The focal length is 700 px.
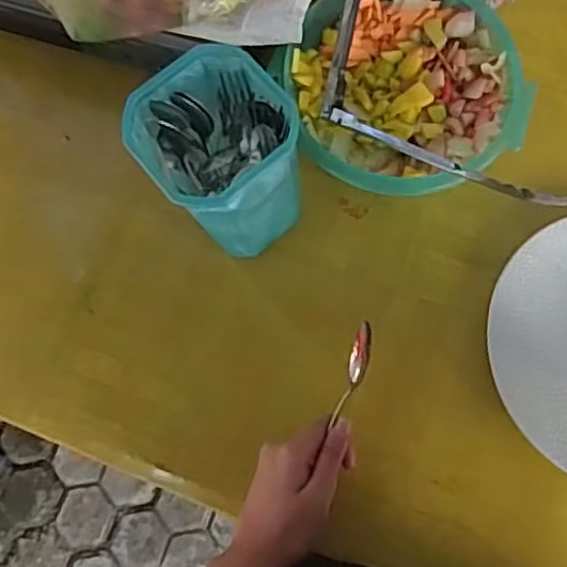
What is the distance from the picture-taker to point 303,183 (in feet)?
1.945

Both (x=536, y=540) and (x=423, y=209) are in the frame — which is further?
(x=423, y=209)

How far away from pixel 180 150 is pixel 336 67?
0.154 meters

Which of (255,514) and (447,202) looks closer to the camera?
(255,514)

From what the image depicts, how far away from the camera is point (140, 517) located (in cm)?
130.4

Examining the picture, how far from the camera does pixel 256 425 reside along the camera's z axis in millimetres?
563

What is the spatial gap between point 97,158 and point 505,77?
1.166 feet

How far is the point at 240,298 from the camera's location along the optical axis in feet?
1.925

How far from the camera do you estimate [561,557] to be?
0.516m

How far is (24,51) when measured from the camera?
65.9cm

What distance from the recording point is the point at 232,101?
0.492 meters

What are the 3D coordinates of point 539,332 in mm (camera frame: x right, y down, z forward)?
(194, 35, 532)

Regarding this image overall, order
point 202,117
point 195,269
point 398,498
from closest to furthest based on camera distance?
point 202,117 < point 398,498 < point 195,269

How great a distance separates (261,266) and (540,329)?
8.87 inches

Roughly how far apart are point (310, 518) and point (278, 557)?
3.1 cm

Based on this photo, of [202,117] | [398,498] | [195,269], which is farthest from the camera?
[195,269]

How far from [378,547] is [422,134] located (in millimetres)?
304

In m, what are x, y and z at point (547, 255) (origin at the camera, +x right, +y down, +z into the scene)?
(0.206, -0.022, 0.540)

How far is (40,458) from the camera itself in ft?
4.395

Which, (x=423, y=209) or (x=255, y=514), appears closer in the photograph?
(x=255, y=514)

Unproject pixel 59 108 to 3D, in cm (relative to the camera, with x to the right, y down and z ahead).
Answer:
(-20.4, -16.2, 64.1)

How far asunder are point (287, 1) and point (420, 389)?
31.1 centimetres

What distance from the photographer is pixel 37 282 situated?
60.3 centimetres
